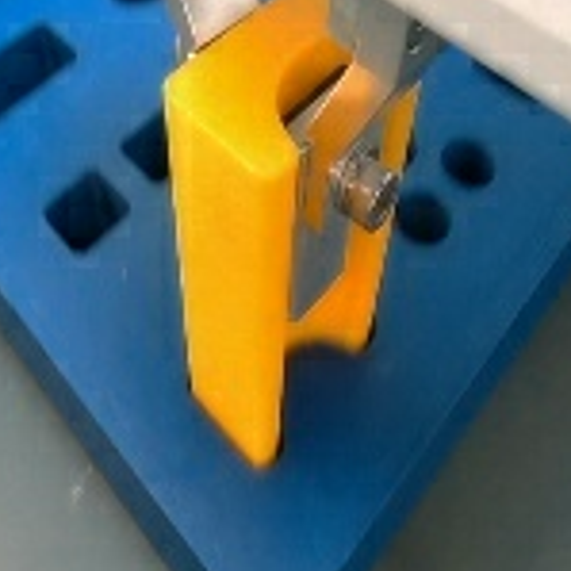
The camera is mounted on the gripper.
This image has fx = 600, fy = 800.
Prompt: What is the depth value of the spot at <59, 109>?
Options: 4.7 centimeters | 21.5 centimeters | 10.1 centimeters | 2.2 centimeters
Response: 21.5 centimeters

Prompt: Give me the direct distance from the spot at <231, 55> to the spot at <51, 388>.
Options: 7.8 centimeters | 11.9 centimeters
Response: 11.9 centimeters

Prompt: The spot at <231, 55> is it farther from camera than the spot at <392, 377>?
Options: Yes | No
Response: No

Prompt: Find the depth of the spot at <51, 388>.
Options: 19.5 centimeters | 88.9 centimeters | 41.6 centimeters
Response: 19.5 centimeters

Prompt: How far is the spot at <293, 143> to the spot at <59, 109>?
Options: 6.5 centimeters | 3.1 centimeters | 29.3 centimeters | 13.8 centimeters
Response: 13.8 centimeters

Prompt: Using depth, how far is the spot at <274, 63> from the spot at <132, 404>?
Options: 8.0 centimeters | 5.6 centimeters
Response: 8.0 centimeters

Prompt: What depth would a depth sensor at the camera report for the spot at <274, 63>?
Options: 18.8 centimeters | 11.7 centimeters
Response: 11.7 centimeters

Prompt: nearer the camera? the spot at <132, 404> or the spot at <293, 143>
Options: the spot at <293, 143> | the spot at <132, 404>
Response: the spot at <293, 143>

